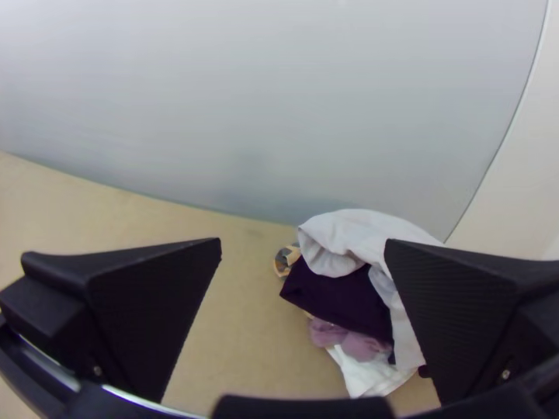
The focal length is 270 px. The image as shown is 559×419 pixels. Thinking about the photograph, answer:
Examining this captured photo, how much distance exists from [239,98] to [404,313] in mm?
436

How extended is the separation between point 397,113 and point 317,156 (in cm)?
18.9

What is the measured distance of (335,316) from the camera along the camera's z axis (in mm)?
314

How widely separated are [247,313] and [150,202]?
12.35 inches

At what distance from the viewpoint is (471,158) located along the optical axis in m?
0.55

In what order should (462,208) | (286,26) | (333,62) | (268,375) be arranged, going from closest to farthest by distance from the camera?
(268,375) → (286,26) → (333,62) → (462,208)

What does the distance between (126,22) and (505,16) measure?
81.2cm

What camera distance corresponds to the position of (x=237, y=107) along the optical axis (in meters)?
0.47

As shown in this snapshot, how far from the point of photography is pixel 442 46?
38.5 centimetres

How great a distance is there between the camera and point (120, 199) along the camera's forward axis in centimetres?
50.9

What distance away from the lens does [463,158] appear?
0.55m

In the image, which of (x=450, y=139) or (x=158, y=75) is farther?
(x=450, y=139)

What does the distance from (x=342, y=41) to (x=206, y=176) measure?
38.7 centimetres

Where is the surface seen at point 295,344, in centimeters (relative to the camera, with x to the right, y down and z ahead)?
(1.9, 20.2, 36.2)

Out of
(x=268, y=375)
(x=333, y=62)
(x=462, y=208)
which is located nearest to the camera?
(x=268, y=375)

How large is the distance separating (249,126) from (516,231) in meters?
0.86

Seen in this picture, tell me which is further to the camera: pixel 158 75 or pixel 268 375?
pixel 158 75

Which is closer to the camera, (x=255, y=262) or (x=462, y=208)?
(x=255, y=262)

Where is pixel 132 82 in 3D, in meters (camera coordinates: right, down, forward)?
(-0.300, -0.238, 0.427)

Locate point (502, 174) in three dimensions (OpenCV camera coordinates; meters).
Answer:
(0.624, -0.077, 0.552)

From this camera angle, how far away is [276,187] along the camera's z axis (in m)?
0.58

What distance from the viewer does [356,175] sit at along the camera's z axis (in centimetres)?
57.0

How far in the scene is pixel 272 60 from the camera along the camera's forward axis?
0.42 m
